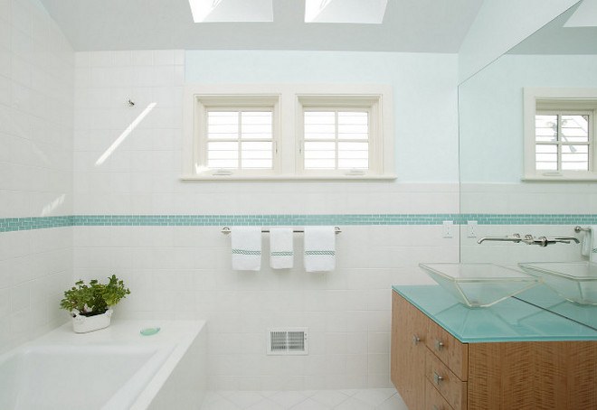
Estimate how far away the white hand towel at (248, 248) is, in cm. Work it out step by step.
Edge pixels: (246, 226), (246, 270)
Actual size ~ 28.6 cm
Size in pixels = 270 - 226 = 44 px
Focal length ~ 320 px
Distance = focal length * actual size / size in pixels = 320 * 28.6 / 44 = 208.0 cm
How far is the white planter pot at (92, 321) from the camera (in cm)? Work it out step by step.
Edge pixels: (71, 324), (111, 319)
Actual size ~ 24.1 cm
Size in pixels = sqrt((111 - 71)**2 + (324 - 319)**2) = 40 px
Distance = focal length * actual size / size in pixels = 320 * 24.1 / 40 = 192.8 cm
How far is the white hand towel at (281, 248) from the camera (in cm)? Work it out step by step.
Edge pixels: (281, 227), (281, 269)
Actual size ~ 27.0 cm
Size in pixels = 269 - 227 = 42 px
Distance = focal length * actual size / size in pixels = 320 * 27.0 / 42 = 205.7 cm
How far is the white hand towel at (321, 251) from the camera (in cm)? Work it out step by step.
Edge pixels: (319, 226), (319, 272)
Actual size ~ 29.5 cm
Size in pixels = 272 - 226 = 46 px
Distance = focal length * actual size / size in pixels = 320 * 29.5 / 46 = 205.2 cm
